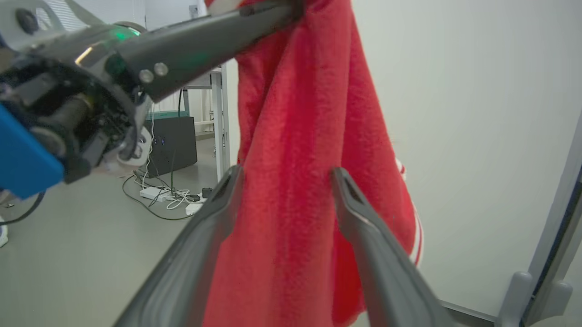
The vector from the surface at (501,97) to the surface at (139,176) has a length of two hundred seventeen centimetres.
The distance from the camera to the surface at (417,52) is fifty-four centimetres.
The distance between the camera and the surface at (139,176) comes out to one hundred eighty-one centimetres.
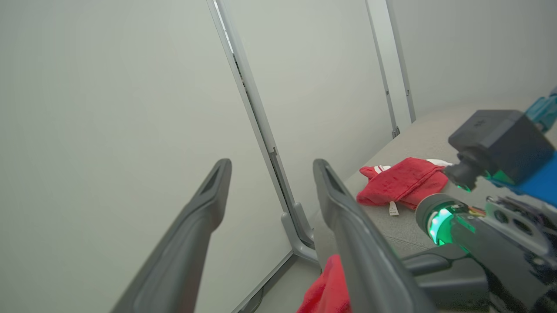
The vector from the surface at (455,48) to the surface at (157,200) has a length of one hundred thirty-nine centimetres.
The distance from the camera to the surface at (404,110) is one hundred thirty centimetres.
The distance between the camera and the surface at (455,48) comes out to ninety-eight centimetres.
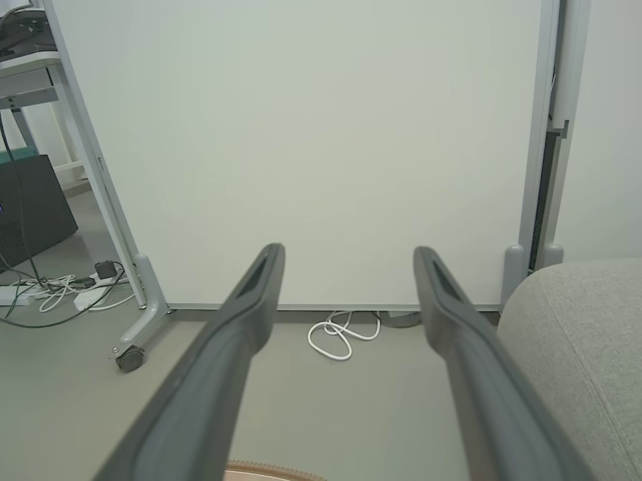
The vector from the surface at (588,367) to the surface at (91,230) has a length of two hundred fifty-six centimetres.
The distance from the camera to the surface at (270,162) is seventy-five centimetres.
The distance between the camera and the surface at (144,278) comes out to ninety-seven centimetres.
